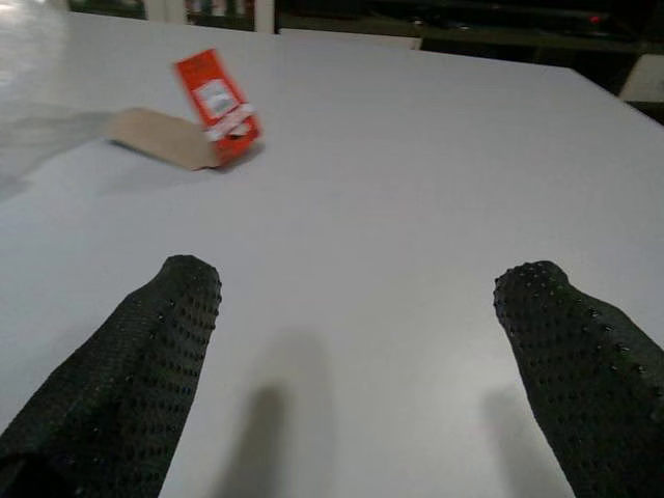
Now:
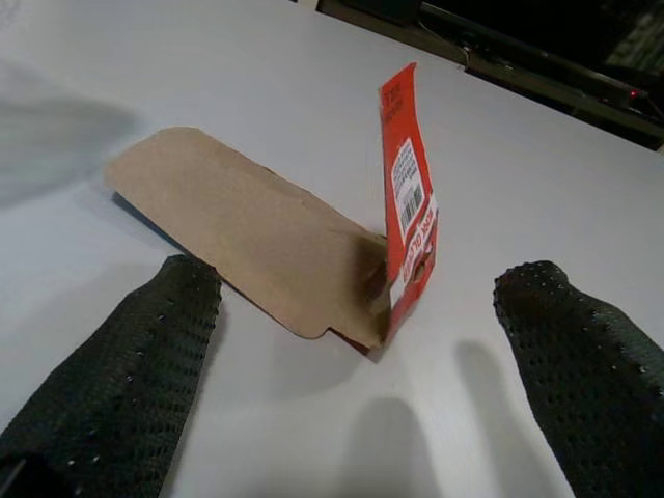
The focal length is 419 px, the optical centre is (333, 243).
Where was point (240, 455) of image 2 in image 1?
[148, 197]
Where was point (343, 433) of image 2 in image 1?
[194, 192]
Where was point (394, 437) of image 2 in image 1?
[218, 192]
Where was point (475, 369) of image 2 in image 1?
[273, 174]
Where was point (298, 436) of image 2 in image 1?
[173, 193]
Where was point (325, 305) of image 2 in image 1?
[196, 160]
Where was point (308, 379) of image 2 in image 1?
[182, 181]
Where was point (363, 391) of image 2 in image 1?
[208, 183]
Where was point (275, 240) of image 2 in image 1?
[175, 142]
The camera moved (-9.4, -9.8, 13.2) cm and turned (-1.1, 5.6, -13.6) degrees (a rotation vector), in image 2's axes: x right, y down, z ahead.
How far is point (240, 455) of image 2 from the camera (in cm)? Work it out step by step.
In image 1: (148, 197)
Lens distortion: small
Without the rotation = (148, 197) rotated by (1.1, -5.6, 13.6) degrees = (115, 137)
Parallax in y = 137 - 455 = -318 px
Pixels from centre = 137 - 243 = -106 px
Depth = (focal length * move down - pixels from centre * move ahead) / parallax = (419 * (-9.8) - (-106) * 13.2) / (-318) = (-4106.2 - (-1399.2)) / (-318) = -2707 / (-318) = 8.5 cm
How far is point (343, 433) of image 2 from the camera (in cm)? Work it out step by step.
In image 1: (194, 192)
Lens distortion: small
Without the rotation = (194, 192) rotated by (1.1, -5.6, 13.6) degrees = (165, 144)
Parallax in y = 144 - 433 = -289 px
Pixels from centre = 144 - 243 = -99 px
Depth = (focal length * move down - pixels from centre * move ahead) / parallax = (419 * (-9.8) - (-99) * 13.2) / (-289) = (-4106.2 - (-1306.8)) / (-289) = -2799.4 / (-289) = 9.7 cm
